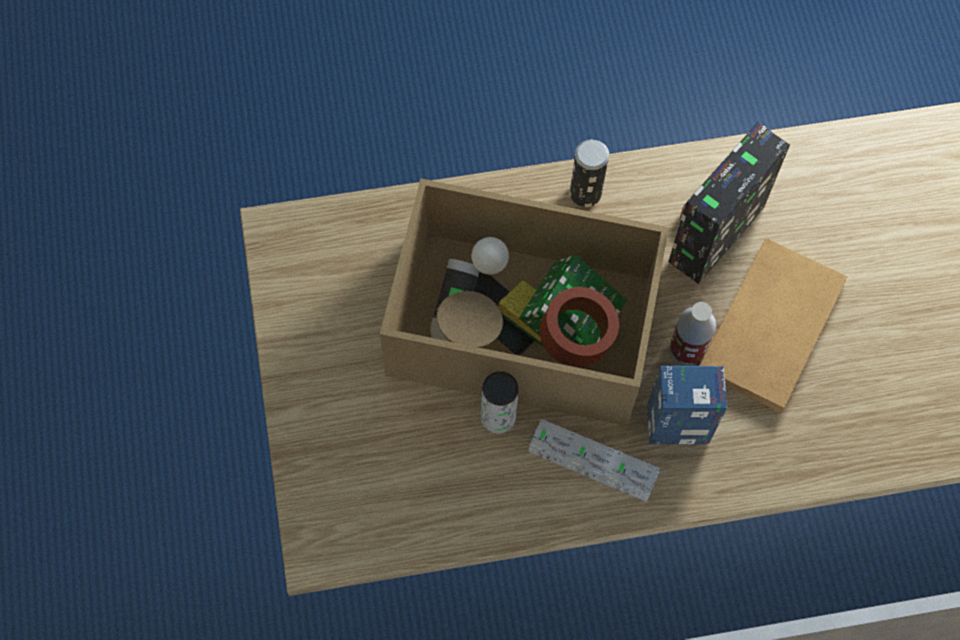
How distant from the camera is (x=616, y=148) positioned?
10.753 ft

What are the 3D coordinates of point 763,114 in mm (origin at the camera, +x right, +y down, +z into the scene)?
(644, -467, 3317)

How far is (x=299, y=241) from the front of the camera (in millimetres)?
2348

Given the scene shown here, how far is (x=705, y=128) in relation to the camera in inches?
129.95

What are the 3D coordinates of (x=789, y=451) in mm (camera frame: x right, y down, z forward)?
(470, 200, 2220)

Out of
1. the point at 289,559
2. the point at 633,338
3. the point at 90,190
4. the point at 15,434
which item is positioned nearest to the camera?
the point at 289,559

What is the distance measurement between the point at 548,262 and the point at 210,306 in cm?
103.8

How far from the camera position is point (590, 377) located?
2.08 m

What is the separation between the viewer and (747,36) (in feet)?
11.15

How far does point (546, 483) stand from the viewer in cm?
219.5

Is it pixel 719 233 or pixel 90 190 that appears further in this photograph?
pixel 90 190

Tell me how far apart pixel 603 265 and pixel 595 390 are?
0.27 meters

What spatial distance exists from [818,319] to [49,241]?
1.72 m

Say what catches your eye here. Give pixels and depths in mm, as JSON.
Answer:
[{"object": "ball", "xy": [490, 255], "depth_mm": 2204}, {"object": "can", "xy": [589, 173], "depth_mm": 2271}]

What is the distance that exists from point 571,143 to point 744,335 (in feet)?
3.66

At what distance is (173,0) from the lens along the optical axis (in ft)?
11.21

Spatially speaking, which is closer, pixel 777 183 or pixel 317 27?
pixel 777 183

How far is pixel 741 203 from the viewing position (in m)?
2.17
